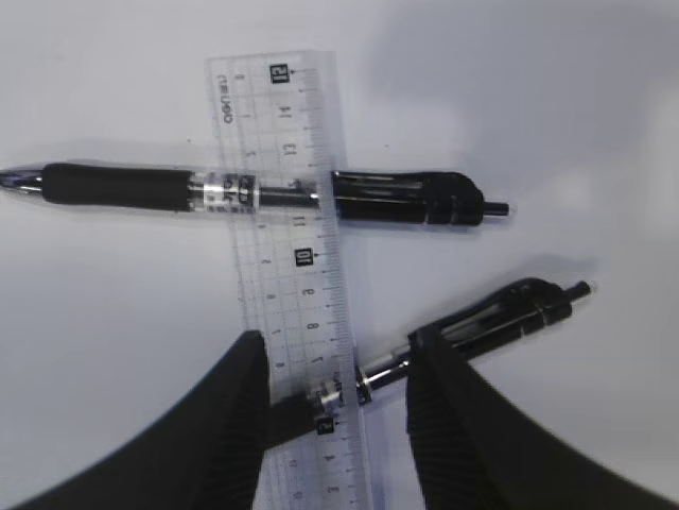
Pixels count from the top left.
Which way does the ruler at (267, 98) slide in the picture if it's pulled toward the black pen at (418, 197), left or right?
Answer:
right
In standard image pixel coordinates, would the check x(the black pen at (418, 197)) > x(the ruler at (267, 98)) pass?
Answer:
yes
